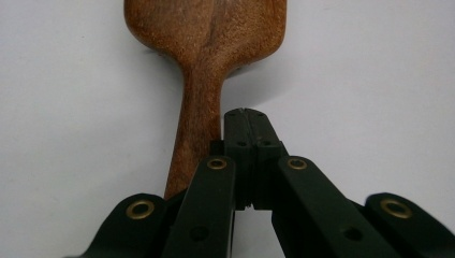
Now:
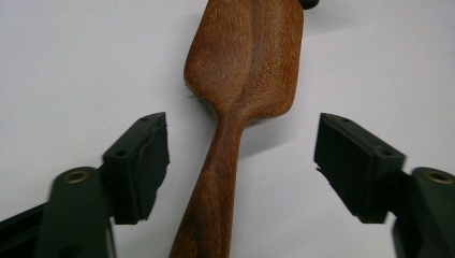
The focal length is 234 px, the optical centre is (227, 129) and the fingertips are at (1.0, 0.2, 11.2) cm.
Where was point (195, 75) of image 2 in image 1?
[140, 17]
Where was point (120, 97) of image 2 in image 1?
[53, 45]
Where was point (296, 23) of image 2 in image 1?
out of view
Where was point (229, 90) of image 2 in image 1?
[191, 31]
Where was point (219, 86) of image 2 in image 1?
[177, 27]
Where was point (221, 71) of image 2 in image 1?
[176, 4]
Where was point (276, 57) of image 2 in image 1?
out of view
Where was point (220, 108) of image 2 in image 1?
[184, 58]
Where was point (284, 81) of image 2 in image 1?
[269, 3]
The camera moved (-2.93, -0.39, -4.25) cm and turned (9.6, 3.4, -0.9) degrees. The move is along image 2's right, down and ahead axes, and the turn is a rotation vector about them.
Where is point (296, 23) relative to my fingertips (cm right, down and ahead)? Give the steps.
Same point in image 1: out of view, so can't triangulate
Depth by eye ≈ 19.2 cm
Right of the camera = (x - centre x) × depth / focal length = (296 - 227) × 19.2 / 234 = 5.7 cm
Down from the camera = (y - centre y) × depth / focal length = (23 - 129) × 19.2 / 234 = -8.7 cm
Offset = (right, down, depth) - fingertips = (5.7, -8.7, 19.2) - (1.0, 0.2, 11.2) = (4.7, -8.9, 8.0) cm
Between the fingers? no
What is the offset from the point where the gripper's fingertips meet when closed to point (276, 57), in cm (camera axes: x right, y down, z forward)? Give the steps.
Same point in image 1: out of view, so can't triangulate
Depth by eye ≈ 16.9 cm
Right of the camera = (x - centre x) × depth / focal length = (276 - 227) × 16.9 / 234 = 3.5 cm
Down from the camera = (y - centre y) × depth / focal length = (57 - 129) × 16.9 / 234 = -5.2 cm
Offset = (right, down, depth) - fingertips = (3.5, -5.2, 16.9) - (1.0, 0.2, 11.2) = (2.5, -5.4, 5.7) cm
Between the fingers? no
